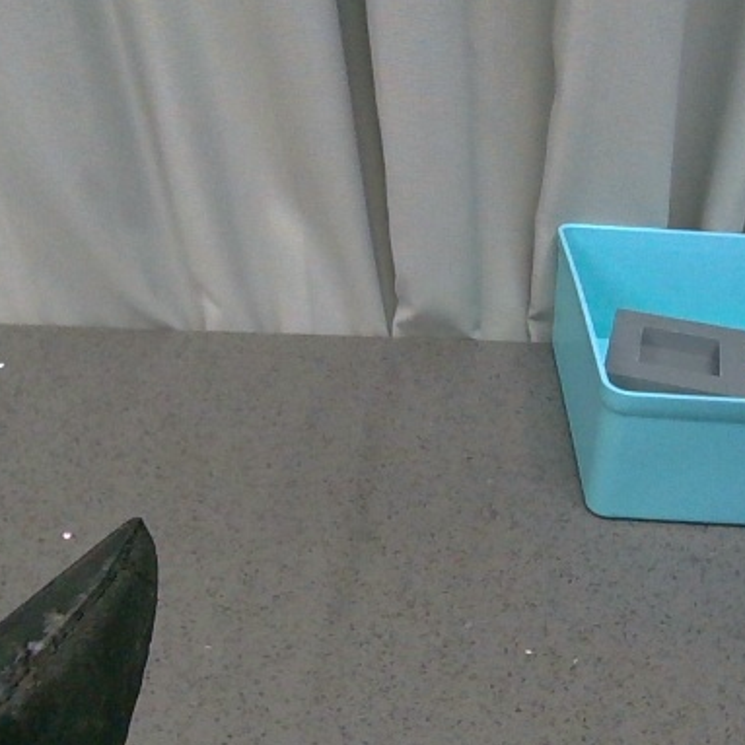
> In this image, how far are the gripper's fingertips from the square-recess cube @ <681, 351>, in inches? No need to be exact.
18 inches, roughly.
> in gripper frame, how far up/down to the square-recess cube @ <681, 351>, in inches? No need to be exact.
Move 6 inches down.
